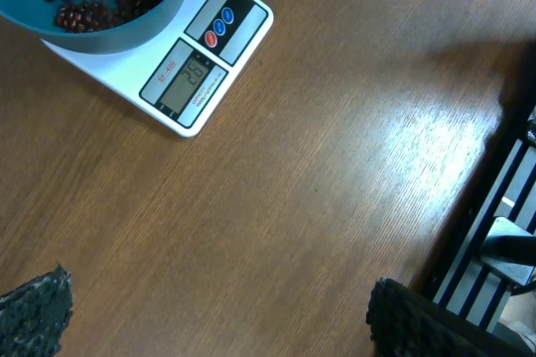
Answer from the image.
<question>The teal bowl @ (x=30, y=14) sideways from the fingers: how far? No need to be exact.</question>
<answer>157 mm to the left</answer>
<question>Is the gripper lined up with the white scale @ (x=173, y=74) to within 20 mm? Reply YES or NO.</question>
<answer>NO</answer>
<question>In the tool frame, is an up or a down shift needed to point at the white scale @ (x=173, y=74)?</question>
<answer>up</answer>
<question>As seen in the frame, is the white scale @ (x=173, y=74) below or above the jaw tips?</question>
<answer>above</answer>
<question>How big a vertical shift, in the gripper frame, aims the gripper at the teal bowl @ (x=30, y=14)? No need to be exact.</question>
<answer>78 mm up</answer>
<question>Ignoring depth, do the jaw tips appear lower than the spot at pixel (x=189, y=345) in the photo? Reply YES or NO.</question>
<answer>NO</answer>
